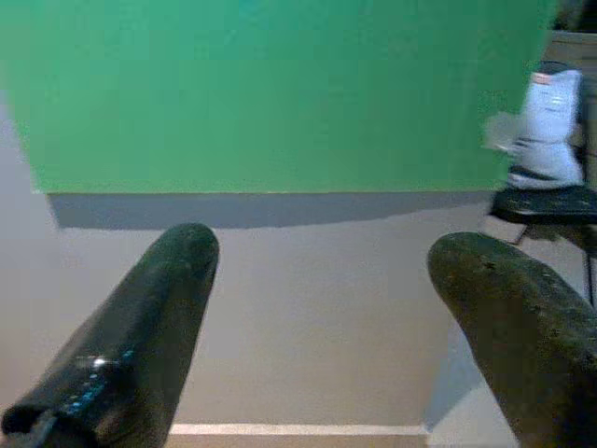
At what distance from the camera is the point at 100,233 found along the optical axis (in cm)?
51.1

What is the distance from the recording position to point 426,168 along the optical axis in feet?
1.53

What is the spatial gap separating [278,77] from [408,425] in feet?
2.30

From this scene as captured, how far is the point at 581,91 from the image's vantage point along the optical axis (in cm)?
106.9

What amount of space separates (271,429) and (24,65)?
0.72 m

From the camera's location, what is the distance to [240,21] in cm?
38.5

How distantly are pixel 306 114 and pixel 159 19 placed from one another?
0.18 meters

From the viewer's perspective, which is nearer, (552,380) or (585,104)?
(552,380)

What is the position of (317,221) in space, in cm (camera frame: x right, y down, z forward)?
(2.9, 0.2, 50.9)

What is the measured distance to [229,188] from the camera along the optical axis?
0.47 metres

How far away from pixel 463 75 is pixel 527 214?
68.4cm

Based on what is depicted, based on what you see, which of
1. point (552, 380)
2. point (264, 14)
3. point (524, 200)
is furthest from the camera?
point (524, 200)

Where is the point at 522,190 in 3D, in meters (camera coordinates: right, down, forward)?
(0.624, -0.082, 1.020)

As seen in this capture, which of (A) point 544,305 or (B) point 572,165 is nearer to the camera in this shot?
(A) point 544,305

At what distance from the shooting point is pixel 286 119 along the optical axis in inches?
16.93

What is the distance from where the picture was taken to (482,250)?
8.4 centimetres

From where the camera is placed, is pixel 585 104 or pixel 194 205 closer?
pixel 194 205

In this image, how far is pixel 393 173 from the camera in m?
0.47

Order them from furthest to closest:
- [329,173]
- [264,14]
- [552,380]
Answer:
[329,173]
[264,14]
[552,380]

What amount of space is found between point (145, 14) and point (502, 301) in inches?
16.85

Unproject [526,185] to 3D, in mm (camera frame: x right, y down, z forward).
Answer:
(631, -97, 1015)

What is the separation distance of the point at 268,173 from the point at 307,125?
7.5 centimetres

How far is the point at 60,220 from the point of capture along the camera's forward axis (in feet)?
1.64
